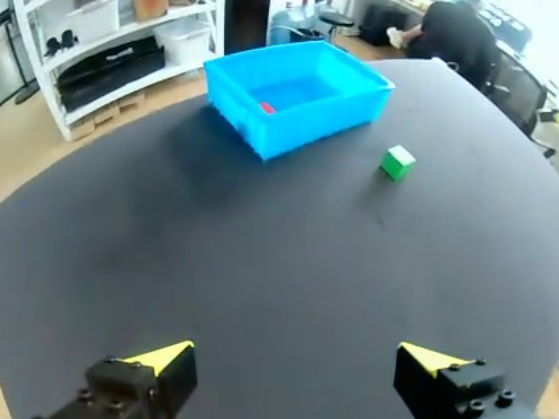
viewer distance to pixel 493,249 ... 300 mm
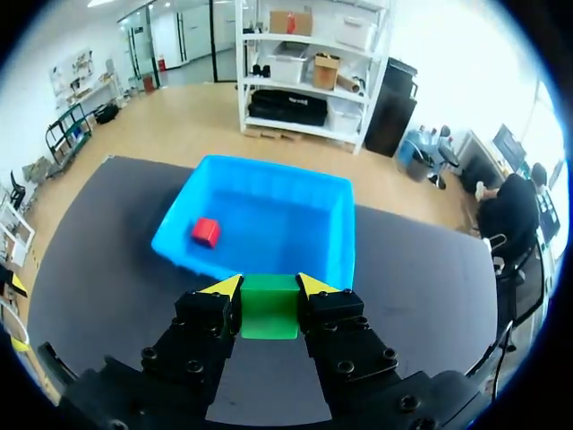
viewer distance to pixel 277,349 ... 185 mm
